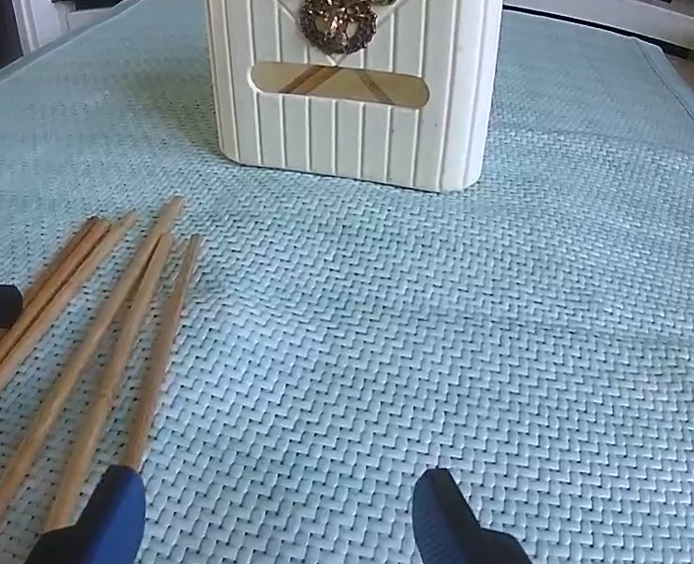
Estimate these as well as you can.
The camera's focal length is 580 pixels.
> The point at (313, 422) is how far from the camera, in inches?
Around 7.8 in
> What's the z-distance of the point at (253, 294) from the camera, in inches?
Around 9.6 in
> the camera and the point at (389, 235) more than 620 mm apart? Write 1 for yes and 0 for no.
0
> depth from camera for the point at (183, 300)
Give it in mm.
Around 239 mm
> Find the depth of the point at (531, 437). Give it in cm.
Around 19.5 cm
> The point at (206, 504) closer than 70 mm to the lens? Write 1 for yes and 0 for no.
0
